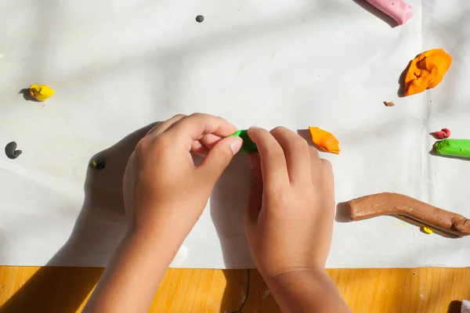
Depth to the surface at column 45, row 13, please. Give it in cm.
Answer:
Looking through the camera, the surface at column 45, row 13 is about 46.1 centimetres away.
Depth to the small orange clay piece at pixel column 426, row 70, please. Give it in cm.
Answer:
Looking through the camera, the small orange clay piece at pixel column 426, row 70 is about 46.8 centimetres away.
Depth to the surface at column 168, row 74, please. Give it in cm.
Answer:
Looking through the camera, the surface at column 168, row 74 is about 46.1 centimetres away.
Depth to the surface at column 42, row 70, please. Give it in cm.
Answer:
Looking through the camera, the surface at column 42, row 70 is about 45.7 centimetres away.
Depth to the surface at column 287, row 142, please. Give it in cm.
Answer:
Looking through the camera, the surface at column 287, row 142 is about 43.1 centimetres away.
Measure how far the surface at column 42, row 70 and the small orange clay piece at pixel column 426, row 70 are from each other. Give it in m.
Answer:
In the real scene, the surface at column 42, row 70 and the small orange clay piece at pixel column 426, row 70 are separated by 0.272 metres, point to point.
